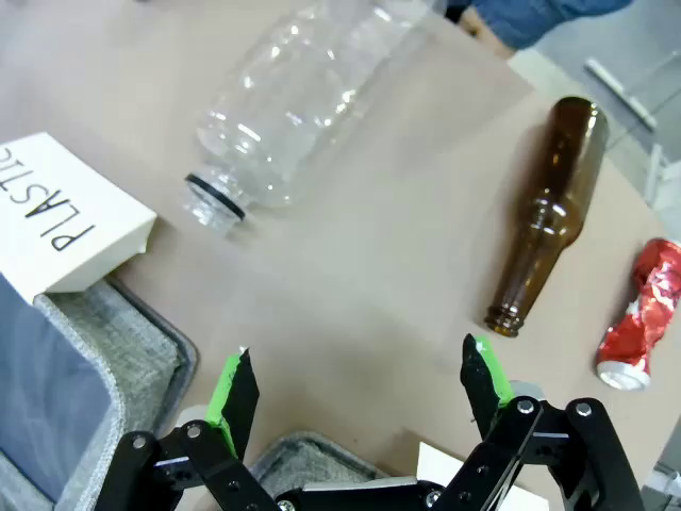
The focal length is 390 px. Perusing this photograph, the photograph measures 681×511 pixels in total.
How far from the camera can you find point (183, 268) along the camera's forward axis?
0.825 feet

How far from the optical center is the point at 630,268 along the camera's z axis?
0.251 meters

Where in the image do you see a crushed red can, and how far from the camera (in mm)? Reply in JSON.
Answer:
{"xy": [641, 313], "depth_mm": 219}

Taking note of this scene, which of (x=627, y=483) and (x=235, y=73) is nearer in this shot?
(x=627, y=483)

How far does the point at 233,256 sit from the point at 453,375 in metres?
0.165

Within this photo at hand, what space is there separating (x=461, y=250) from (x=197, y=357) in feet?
0.621

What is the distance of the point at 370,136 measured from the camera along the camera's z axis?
0.867ft

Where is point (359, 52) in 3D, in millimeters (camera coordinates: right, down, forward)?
(20, -168, 273)

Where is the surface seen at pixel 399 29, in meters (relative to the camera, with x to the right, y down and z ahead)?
(0.054, -0.195, 0.274)

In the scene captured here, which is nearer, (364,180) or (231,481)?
(231,481)

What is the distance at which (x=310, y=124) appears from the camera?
10.50 inches

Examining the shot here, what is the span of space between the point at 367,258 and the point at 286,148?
9.7 centimetres

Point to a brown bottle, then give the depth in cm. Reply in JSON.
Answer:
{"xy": [548, 213], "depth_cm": 22.3}

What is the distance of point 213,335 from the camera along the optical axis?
0.802ft

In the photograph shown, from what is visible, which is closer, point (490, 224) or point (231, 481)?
point (231, 481)

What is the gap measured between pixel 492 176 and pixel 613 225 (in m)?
0.120

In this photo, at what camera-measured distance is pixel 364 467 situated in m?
0.222

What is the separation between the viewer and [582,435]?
77 millimetres

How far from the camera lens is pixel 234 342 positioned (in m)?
0.243
